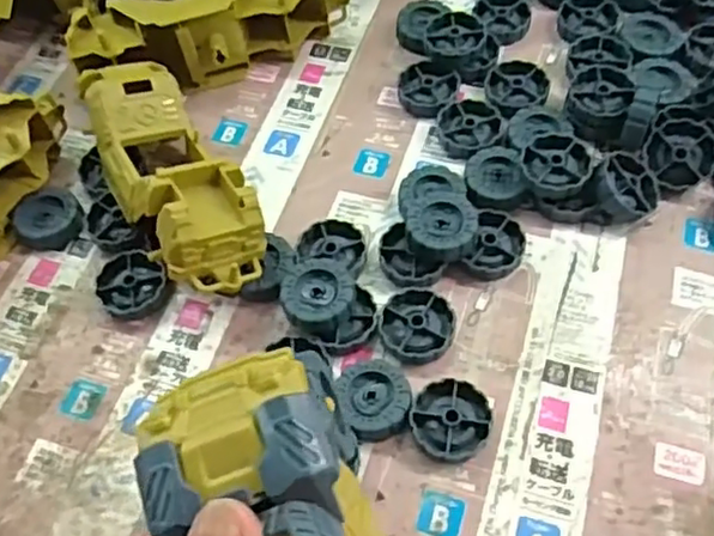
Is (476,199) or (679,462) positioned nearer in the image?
(679,462)

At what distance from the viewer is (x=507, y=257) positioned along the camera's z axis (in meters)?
0.411

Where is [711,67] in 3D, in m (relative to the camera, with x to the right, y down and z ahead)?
(0.221, -0.125, 0.472)

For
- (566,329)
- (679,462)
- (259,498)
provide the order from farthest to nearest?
(566,329) → (679,462) → (259,498)

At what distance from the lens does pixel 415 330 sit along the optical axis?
392mm

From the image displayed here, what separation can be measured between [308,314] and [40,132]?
0.209 m

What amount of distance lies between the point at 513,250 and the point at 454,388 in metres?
0.089

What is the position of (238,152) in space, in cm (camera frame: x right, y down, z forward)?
(-7.4, -7.3, 47.6)

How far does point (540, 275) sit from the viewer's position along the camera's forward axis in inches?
16.27

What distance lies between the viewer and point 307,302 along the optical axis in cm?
39.0

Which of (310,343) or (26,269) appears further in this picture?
(26,269)

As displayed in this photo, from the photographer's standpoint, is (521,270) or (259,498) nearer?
(259,498)

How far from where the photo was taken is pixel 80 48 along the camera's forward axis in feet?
1.548

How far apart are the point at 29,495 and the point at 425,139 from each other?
29.5 cm

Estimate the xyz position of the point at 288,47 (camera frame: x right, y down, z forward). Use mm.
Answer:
(-46, -146, 501)

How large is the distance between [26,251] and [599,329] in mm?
328

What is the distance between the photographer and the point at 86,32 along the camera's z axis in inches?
18.58

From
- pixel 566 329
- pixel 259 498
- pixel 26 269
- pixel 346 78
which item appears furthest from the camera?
pixel 346 78

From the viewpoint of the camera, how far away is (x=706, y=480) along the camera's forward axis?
0.357m

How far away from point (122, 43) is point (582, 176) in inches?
11.27

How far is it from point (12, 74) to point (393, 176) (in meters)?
0.280

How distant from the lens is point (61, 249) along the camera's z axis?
44.6 centimetres

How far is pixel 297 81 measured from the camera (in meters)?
0.503
